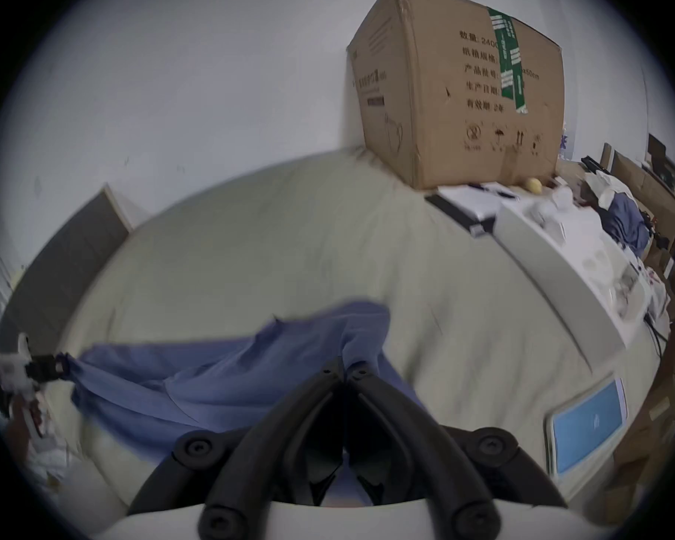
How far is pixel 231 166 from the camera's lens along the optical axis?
88.5cm

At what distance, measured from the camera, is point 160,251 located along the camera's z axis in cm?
48.0

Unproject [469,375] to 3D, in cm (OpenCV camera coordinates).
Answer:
(12.4, 9.9, 15.8)

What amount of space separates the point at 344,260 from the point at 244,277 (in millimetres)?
162

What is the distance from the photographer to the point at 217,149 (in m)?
0.811

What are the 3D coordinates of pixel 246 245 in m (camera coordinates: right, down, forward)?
(-0.176, -0.047, 0.385)

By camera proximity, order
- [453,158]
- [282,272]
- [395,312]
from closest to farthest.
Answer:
[395,312], [282,272], [453,158]

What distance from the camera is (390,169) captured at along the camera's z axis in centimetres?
56.6

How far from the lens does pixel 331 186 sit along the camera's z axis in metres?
0.525

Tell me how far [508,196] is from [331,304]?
17.79 inches

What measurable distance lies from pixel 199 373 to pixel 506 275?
0.410 meters

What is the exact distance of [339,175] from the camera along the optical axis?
0.581m

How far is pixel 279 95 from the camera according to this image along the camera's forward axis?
2.288 feet

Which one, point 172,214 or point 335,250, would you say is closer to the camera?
point 335,250

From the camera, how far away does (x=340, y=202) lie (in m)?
0.446

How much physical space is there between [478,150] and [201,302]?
646 millimetres

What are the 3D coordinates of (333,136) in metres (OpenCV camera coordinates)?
(-0.021, -0.622, 0.861)

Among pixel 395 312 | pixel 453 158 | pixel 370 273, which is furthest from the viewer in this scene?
pixel 453 158

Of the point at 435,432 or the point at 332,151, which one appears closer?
the point at 435,432

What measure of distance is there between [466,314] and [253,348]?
0.799 feet

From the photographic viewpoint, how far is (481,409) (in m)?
0.131

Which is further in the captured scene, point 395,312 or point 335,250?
point 335,250

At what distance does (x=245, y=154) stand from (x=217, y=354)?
963 mm
